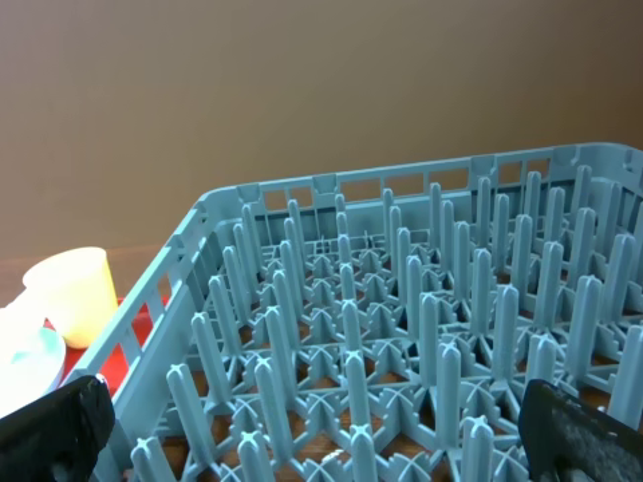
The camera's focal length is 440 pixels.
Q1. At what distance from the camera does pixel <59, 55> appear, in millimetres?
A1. 557 millimetres

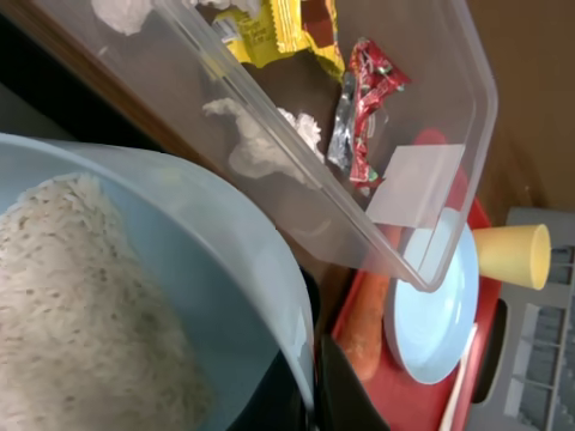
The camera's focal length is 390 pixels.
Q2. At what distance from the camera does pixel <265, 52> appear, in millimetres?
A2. 241 millimetres

